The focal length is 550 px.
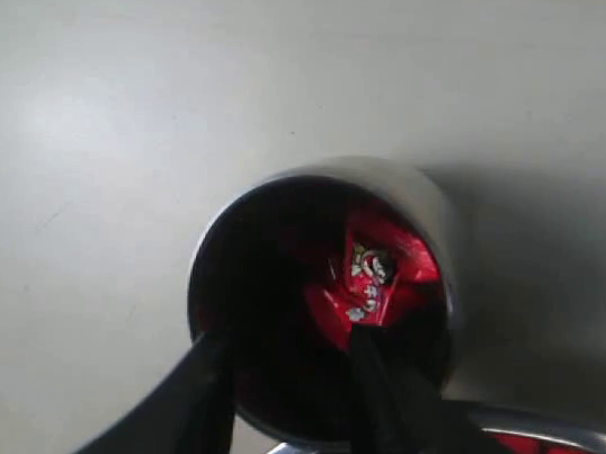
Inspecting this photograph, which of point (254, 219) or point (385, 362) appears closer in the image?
point (385, 362)

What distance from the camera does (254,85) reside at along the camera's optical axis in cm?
21.3

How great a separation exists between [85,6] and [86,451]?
0.215 metres

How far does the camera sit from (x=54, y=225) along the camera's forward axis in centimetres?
25.3

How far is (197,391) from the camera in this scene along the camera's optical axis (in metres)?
0.088

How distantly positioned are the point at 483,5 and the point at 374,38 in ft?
0.121

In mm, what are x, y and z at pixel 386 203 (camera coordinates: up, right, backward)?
(5, 19, -126)

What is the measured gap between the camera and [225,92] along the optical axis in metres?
0.217

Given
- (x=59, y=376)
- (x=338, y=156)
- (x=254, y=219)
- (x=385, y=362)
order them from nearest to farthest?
1. (x=385, y=362)
2. (x=254, y=219)
3. (x=338, y=156)
4. (x=59, y=376)

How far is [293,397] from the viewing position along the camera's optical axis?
14.6 centimetres

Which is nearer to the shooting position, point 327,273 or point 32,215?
point 327,273

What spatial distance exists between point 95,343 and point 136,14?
0.144 meters

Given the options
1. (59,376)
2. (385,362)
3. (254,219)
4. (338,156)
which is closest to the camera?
(385,362)

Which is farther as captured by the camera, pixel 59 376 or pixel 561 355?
pixel 59 376

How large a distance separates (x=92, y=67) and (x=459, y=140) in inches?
6.14

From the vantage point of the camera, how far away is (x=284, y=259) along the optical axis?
16.6 centimetres

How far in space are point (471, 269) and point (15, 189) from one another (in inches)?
8.08

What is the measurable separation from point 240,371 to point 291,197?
0.047 meters

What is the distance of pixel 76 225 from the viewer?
0.814 ft

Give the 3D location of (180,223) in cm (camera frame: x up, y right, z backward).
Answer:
(0.1, -5.1, -23.0)

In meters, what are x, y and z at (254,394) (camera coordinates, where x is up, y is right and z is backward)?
(-0.043, -0.013, -0.143)

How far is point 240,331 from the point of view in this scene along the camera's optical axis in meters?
0.152

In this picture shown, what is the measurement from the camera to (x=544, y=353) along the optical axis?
0.616 ft
